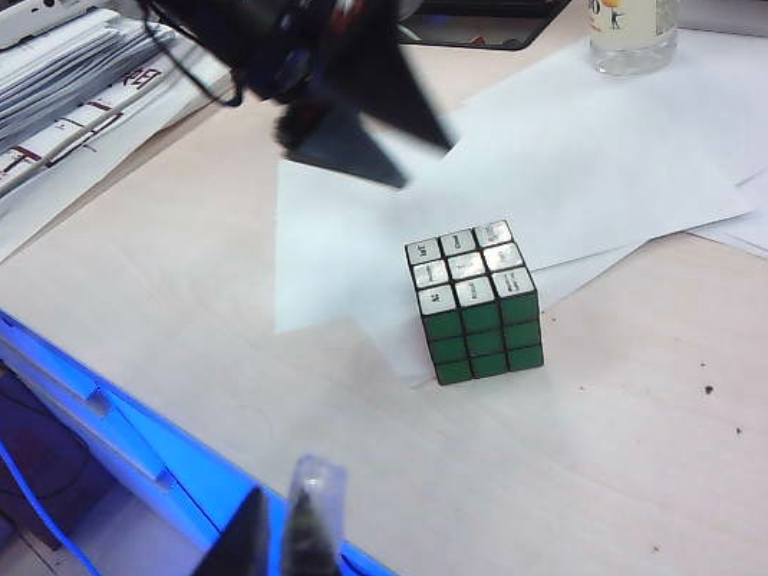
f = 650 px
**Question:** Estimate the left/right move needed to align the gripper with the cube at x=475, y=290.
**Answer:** 2.9 inches to the right.

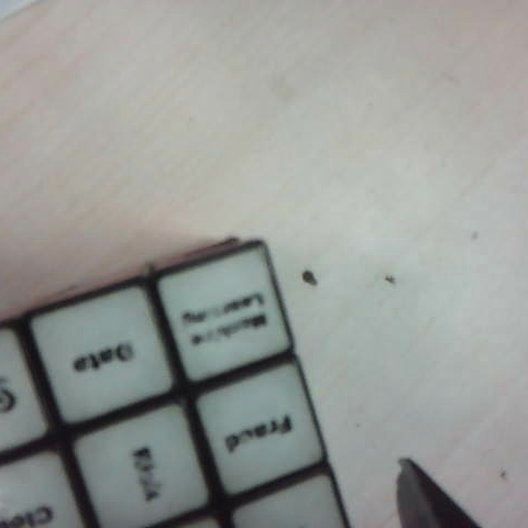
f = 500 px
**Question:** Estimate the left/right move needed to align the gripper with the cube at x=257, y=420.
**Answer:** 0.4 inches to the right.

